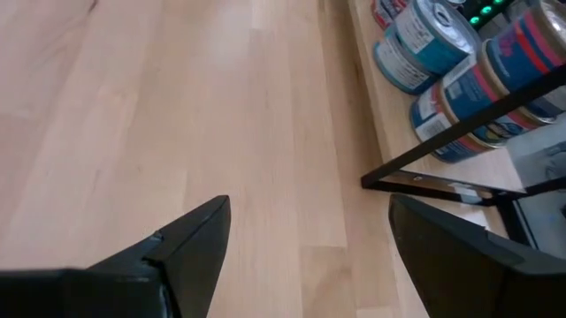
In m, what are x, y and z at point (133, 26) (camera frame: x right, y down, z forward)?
(-0.135, -0.120, 0.260)

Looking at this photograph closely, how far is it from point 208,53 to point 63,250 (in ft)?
0.661

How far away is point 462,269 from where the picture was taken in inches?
2.71

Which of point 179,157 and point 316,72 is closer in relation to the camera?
point 179,157

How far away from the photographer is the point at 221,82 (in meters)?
0.272

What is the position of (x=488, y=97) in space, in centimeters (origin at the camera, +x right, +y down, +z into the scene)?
(15.9, -4.7, 22.1)

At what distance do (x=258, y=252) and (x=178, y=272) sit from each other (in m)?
0.156

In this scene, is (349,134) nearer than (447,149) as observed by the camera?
No

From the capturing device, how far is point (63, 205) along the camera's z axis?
0.587ft

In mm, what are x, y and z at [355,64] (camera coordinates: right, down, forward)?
(94, -123, 374)

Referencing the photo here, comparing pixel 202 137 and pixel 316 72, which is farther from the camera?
pixel 316 72

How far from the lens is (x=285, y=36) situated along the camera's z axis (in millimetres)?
341

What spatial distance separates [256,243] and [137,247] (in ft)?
0.519

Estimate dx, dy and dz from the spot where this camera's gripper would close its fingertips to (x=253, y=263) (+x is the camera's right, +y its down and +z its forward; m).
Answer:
(-0.032, 0.058, 0.101)

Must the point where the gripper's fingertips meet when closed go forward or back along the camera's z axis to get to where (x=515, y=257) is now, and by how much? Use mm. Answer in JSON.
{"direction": "back", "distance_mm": 49}

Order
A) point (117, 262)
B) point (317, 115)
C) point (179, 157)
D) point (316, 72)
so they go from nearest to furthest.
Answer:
point (117, 262) < point (179, 157) < point (317, 115) < point (316, 72)

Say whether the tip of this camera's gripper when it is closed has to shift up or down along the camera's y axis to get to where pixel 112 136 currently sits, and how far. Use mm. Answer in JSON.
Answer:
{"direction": "up", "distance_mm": 35}

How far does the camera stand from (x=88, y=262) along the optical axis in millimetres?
171

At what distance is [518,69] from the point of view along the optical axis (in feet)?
0.668

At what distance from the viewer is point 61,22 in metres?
0.233

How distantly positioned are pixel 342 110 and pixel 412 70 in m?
0.080

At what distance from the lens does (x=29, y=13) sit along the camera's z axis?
0.225m

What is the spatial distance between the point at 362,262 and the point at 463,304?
7.43 inches

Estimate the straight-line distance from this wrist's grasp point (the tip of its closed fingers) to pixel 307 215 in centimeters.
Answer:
14.1

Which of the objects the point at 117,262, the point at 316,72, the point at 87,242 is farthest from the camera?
the point at 316,72

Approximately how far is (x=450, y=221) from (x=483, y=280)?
0.77 inches

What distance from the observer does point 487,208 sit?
1.156 ft
